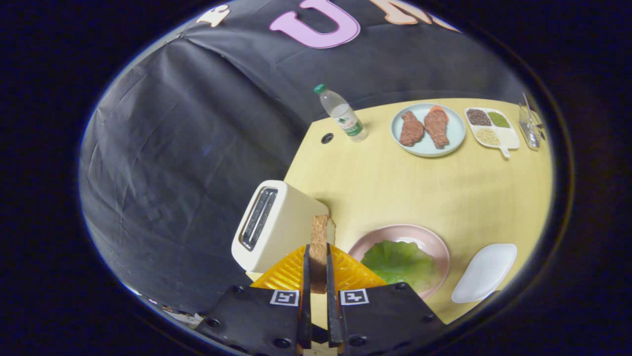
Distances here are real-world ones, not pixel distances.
line length pixel (386, 112) to pixel (420, 189) ... 33.0 cm
pixel (215, 265) z-depth ... 54.7 cm
pixel (373, 215) depth estimate ... 32.9 cm
nearest to cam (pixel (420, 189)|pixel (339, 167)) ... Pixel (420, 189)
camera depth of pixel (421, 276) ... 18.2 cm
distance between pixel (373, 215) and pixel (288, 250) ... 19.5 cm
